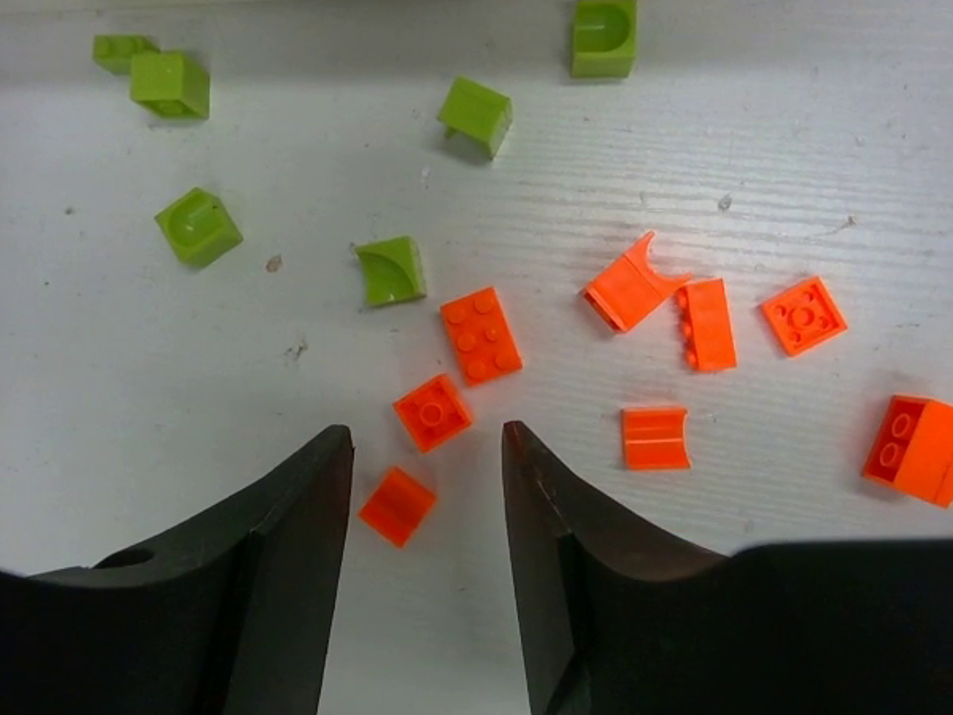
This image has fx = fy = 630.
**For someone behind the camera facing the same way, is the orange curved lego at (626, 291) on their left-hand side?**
no

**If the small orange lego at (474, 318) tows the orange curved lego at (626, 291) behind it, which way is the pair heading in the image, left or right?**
left

